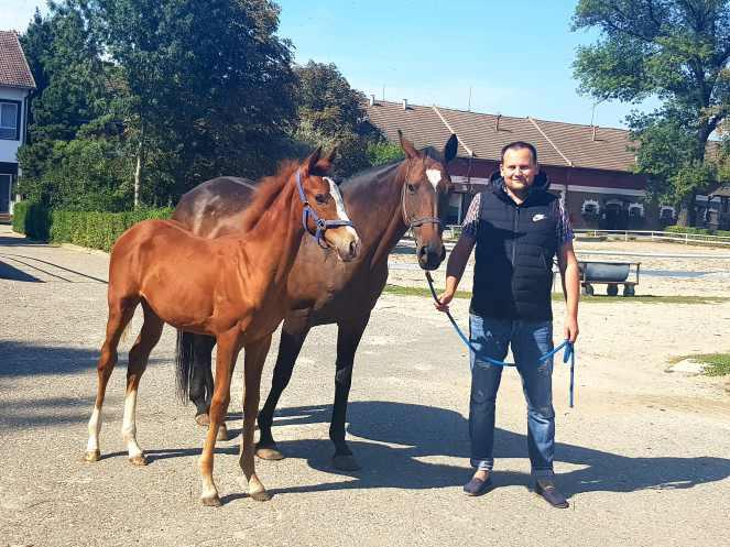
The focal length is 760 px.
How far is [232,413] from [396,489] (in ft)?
7.62

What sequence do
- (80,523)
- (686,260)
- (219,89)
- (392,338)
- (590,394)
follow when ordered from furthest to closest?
(686,260), (219,89), (392,338), (590,394), (80,523)

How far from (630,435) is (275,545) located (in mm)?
4124

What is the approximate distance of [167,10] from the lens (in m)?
28.6

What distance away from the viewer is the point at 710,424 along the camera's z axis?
299 inches

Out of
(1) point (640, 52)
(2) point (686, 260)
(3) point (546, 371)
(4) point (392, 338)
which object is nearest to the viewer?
(3) point (546, 371)

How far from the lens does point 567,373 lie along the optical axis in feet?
32.7

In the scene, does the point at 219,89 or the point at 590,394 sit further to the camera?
the point at 219,89

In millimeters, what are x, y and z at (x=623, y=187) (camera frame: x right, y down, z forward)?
(22530, -7478, 65750)

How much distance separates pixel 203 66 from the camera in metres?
30.2

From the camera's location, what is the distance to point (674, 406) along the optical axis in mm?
8352

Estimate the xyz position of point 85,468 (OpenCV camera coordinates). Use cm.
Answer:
(-193, 134, 520)

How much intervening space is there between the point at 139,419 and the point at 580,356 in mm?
7019

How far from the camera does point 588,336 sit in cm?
1294

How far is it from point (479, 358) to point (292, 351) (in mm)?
1457

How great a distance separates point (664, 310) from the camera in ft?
54.5

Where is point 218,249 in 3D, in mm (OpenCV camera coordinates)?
(-985, -163, 5078)

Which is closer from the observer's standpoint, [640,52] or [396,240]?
[396,240]

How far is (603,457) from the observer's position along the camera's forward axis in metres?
6.31

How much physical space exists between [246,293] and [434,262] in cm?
128

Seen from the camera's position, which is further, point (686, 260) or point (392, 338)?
point (686, 260)

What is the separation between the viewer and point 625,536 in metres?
4.66

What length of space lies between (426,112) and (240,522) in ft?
204
